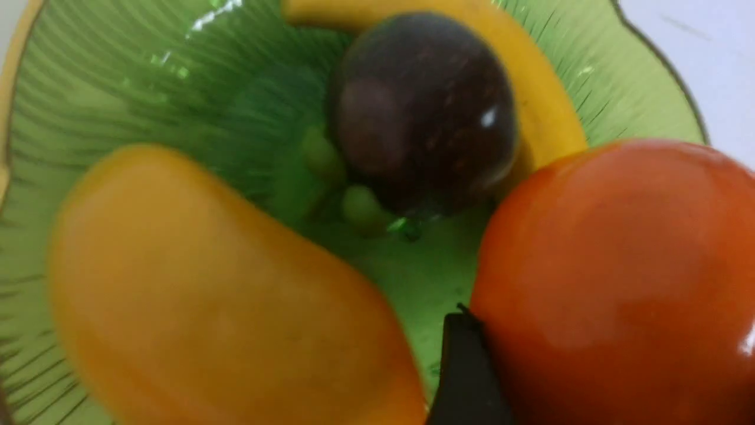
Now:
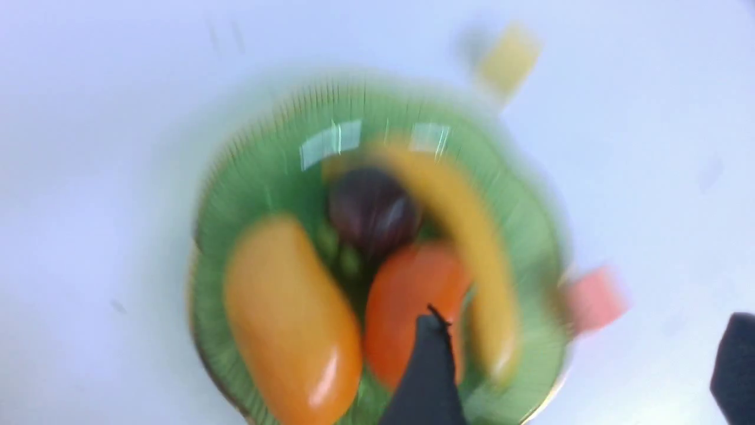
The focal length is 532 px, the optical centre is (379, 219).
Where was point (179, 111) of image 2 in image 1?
out of view
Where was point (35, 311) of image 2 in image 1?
out of view
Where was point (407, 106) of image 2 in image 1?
out of view
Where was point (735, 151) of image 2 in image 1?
out of view
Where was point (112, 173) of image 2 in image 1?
out of view
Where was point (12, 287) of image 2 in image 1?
out of view
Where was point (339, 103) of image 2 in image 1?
out of view
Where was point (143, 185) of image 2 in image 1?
out of view
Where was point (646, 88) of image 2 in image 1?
out of view
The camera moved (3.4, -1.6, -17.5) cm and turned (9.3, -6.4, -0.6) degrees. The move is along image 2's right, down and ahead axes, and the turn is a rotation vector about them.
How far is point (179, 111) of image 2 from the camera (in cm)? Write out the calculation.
Match in image 1: out of view, so can't triangulate
Depth ≈ 40.0 cm
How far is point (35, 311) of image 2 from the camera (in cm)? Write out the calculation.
Match in image 1: out of view, so can't triangulate
Depth ≈ 32.9 cm
